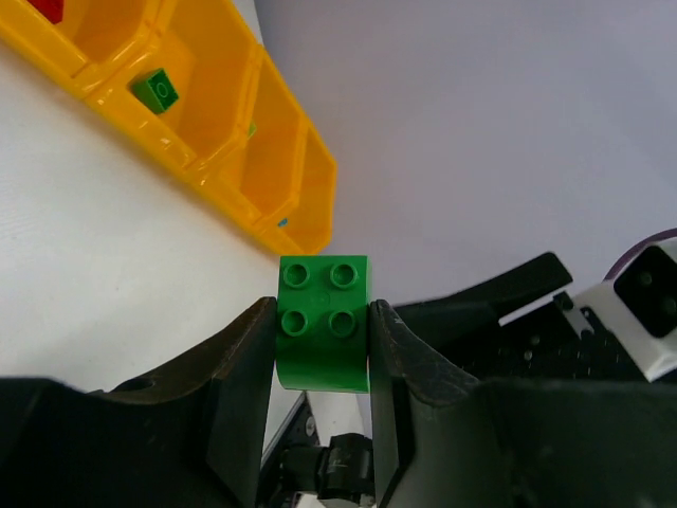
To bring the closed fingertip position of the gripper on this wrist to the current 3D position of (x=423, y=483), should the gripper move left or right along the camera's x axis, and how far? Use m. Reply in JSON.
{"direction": "right", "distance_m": 0.019}

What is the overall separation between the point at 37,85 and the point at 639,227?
727mm

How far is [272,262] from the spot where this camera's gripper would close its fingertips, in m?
0.46

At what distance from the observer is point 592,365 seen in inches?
8.66

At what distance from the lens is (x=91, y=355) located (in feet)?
1.07

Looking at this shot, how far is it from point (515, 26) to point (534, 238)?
30.7 cm

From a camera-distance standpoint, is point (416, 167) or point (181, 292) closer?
point (181, 292)

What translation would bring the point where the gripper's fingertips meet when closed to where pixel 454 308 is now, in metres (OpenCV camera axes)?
(0.069, 0.009, 0.071)

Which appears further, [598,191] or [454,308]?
[598,191]

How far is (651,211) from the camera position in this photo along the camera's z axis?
0.58 metres

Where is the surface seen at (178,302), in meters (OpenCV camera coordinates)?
(-0.159, 0.043, 0.419)

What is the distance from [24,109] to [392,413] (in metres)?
0.34

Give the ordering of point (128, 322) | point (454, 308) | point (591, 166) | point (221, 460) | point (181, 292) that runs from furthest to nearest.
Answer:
1. point (591, 166)
2. point (181, 292)
3. point (128, 322)
4. point (454, 308)
5. point (221, 460)

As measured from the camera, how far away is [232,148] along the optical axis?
1.324ft

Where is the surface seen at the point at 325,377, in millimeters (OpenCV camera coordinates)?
(-3, 39, 138)

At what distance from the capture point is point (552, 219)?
2.071ft

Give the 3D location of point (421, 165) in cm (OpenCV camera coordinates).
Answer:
(14.1, -15.3, 66.9)

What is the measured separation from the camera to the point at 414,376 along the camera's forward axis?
81 mm

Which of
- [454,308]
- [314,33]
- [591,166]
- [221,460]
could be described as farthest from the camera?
[314,33]

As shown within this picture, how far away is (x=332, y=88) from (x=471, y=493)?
2.294 feet

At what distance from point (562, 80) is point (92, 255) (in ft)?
2.02

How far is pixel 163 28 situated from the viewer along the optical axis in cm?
31.7

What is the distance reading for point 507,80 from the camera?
59.0 centimetres

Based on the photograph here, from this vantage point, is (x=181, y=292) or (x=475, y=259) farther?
(x=475, y=259)

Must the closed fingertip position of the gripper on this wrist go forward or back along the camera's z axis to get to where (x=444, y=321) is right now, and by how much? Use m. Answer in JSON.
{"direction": "forward", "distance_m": 0.072}

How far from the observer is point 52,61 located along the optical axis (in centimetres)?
27.9

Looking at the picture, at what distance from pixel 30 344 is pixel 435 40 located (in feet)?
2.01
